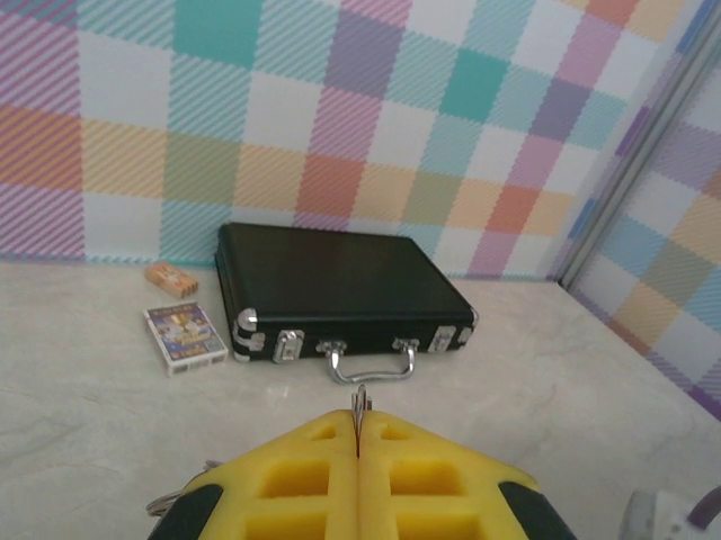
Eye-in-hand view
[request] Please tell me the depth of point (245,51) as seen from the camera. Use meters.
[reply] 0.500 meters.
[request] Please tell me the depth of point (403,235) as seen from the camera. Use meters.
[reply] 0.696 meters.
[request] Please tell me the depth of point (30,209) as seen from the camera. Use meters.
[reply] 0.510 meters.
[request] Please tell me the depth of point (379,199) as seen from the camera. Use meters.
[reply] 0.671 meters.
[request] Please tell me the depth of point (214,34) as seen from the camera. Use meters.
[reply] 0.480 meters.
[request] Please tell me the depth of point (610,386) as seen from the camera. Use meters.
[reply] 0.616 meters.
